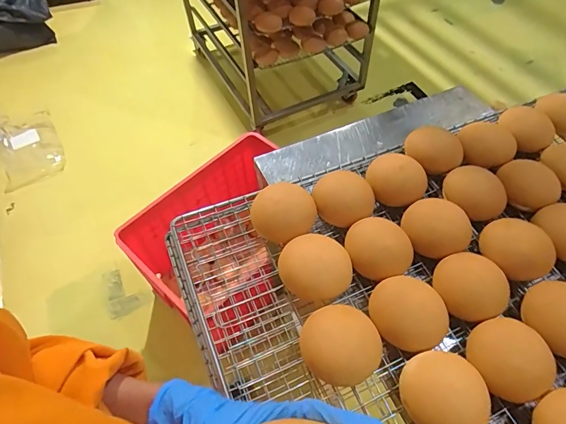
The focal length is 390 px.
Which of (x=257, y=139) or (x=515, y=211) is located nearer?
(x=515, y=211)

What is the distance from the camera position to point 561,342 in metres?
0.493

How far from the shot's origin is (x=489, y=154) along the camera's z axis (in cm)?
67.7

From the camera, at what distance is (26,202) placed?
1733 millimetres

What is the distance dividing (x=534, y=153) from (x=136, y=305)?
1.367m

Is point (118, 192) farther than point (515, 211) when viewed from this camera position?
Yes

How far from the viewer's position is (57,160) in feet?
6.220

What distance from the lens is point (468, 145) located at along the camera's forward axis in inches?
26.89

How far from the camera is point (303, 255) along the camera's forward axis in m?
0.540

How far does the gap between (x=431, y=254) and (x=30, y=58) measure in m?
2.666

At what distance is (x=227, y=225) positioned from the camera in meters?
0.608

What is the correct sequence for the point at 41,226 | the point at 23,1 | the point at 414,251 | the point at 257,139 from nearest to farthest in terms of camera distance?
the point at 414,251
the point at 257,139
the point at 41,226
the point at 23,1

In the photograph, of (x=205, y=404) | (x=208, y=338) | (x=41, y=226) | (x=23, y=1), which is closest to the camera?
(x=205, y=404)

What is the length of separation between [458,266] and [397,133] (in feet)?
1.206

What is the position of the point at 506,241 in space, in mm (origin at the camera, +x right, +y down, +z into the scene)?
(323, 43, 558)

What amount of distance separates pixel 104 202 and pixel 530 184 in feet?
5.606

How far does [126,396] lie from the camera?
33.3 cm

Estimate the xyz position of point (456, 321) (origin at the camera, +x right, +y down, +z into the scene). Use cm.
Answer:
(23.6, 14.9, 52.4)

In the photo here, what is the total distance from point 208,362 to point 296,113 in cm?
163.6

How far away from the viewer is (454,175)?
63.6 centimetres

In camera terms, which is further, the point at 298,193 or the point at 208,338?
the point at 298,193

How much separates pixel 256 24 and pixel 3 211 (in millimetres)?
1350

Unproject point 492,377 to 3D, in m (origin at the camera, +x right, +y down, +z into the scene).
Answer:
(0.250, 0.198, 0.461)
